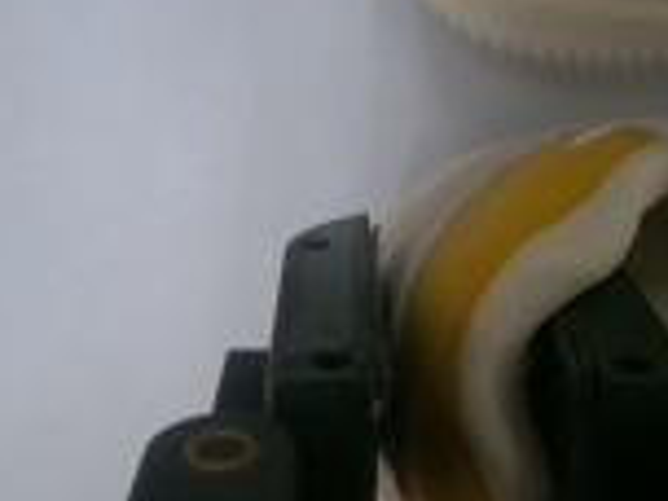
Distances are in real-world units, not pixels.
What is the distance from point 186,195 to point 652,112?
8.5 centimetres

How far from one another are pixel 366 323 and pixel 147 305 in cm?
8.3

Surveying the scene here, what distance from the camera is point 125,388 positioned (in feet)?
0.534

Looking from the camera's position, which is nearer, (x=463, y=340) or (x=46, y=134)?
(x=463, y=340)

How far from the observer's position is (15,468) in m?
0.161

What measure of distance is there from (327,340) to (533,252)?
21mm

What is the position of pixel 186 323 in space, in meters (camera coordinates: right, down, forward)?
(-0.025, 0.012, 0.163)

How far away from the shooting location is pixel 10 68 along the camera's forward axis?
15.8cm

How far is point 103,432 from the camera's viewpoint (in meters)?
0.162

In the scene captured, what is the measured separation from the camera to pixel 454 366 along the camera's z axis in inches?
3.49

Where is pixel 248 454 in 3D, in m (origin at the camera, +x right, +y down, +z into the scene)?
(-0.006, 0.015, 0.072)

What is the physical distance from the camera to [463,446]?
0.089 metres

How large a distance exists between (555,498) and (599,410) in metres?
0.013

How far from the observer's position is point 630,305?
87 mm

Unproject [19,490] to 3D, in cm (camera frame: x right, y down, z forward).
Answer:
(-5.3, 4.0, 16.1)

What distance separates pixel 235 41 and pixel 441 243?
0.261 ft

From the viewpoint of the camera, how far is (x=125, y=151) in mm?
161

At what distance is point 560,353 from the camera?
82 mm

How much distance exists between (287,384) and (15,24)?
0.106 meters
